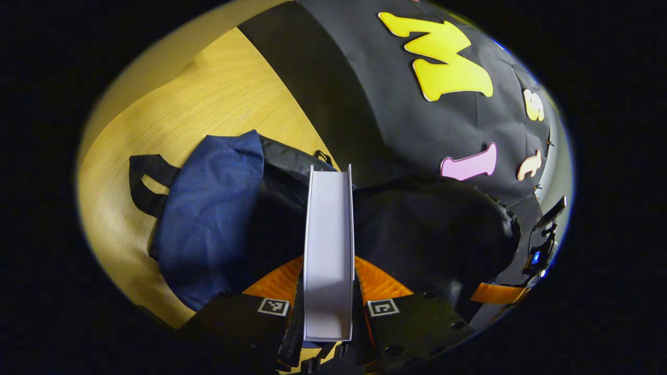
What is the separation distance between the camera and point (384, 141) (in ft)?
1.54

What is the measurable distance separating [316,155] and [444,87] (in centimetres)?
42.3

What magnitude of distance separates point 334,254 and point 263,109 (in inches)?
11.96

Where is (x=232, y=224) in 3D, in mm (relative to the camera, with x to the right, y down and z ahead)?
(-102, 39, 144)

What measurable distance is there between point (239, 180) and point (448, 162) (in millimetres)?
594

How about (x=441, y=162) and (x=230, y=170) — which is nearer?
(x=230, y=170)

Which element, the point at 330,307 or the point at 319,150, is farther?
the point at 319,150

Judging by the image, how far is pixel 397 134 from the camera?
443mm

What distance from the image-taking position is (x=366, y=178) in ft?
2.01

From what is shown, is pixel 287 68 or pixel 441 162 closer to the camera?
pixel 287 68

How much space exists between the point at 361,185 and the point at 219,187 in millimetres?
554

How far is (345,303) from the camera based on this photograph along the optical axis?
3.46 inches

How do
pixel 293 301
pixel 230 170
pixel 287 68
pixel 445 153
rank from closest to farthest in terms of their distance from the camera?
pixel 293 301
pixel 230 170
pixel 287 68
pixel 445 153

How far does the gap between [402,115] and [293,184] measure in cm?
37.6

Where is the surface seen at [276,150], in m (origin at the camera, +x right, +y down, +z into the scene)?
(-0.077, -0.063, 0.214)

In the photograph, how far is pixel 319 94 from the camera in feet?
1.20

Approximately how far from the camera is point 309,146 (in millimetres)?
413

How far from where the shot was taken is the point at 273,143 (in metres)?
0.21

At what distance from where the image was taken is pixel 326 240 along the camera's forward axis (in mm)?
113

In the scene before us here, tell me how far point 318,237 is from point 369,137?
0.43 metres

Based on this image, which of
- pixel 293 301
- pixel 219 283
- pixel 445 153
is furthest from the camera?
pixel 445 153

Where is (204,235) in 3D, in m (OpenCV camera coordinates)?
(-0.117, 0.046, 0.113)

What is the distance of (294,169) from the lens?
22.0 centimetres
